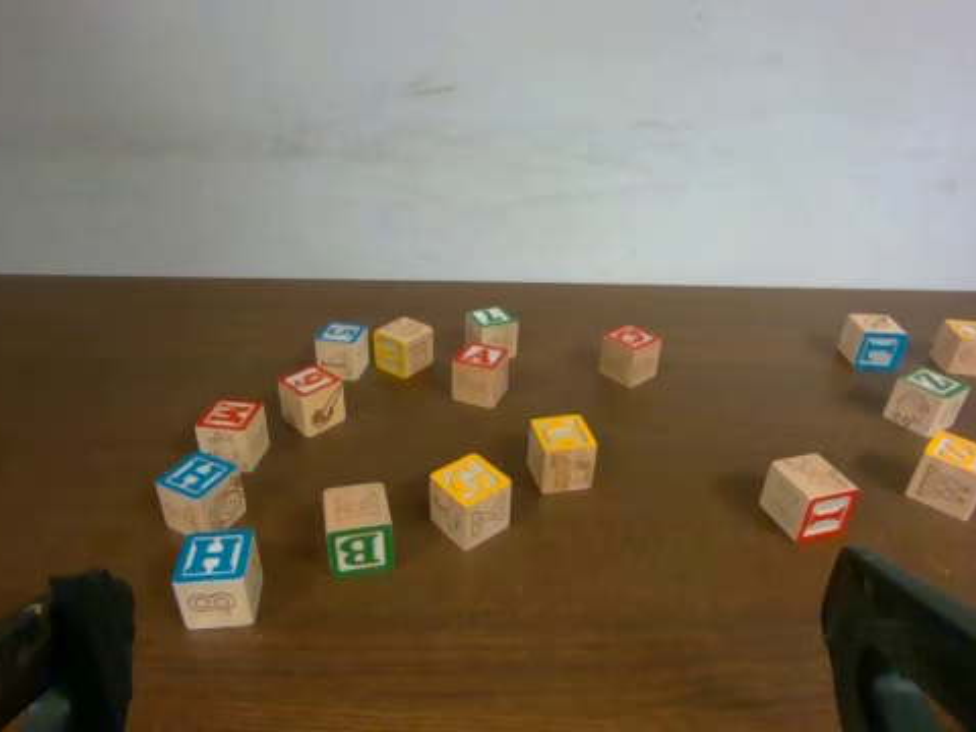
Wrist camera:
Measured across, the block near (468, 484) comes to 4.4 cm.
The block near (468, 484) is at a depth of 32.8 cm.
